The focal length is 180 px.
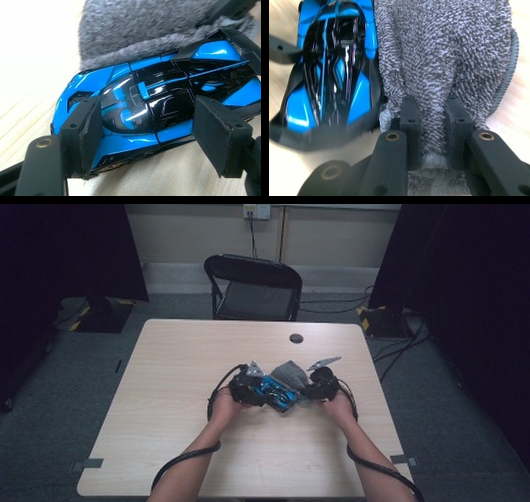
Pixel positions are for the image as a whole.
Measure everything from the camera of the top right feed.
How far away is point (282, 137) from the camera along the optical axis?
10.1cm

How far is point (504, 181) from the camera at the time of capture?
0.04m

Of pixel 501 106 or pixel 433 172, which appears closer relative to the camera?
pixel 433 172

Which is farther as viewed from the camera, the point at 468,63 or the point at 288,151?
the point at 288,151

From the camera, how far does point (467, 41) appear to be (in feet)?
0.27

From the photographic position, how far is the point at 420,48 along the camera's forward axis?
88 mm

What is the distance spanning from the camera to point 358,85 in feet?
0.36

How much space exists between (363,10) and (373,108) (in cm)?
7.5

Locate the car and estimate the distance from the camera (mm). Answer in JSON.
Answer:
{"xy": [329, 73], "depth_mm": 114}

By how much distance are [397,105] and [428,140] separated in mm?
24

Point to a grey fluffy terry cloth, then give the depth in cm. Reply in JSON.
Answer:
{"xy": [444, 52], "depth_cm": 8.3}

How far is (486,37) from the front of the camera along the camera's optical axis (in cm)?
8.2

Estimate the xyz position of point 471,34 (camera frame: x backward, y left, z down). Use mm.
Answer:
(-82, -35, -30)

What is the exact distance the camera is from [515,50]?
0.289ft

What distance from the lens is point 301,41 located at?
5.32 inches

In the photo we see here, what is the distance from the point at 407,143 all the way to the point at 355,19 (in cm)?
10.1

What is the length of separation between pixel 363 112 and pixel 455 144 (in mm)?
53

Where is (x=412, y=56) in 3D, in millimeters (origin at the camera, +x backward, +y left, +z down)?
(-91, -7, -21)

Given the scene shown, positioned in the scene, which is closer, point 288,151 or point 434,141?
point 434,141
